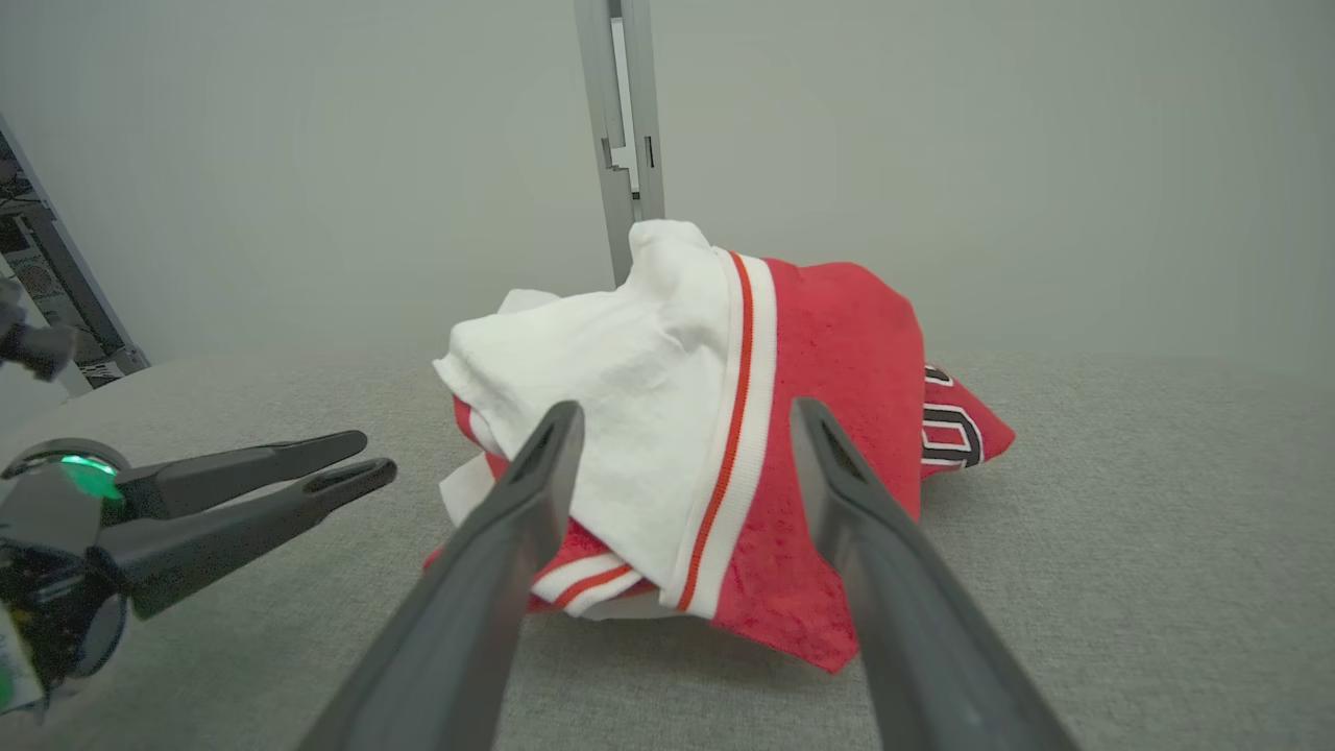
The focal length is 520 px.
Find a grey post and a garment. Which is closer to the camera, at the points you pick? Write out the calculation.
Grey post: pixel (621, 125), depth ≈ 60.7 cm
Garment: pixel (720, 416), depth ≈ 16.4 cm
Comparison: 16.4 < 60.7
Closer to the camera: garment
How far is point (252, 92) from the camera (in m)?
0.653
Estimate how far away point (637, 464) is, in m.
0.160
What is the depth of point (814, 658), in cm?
15.3
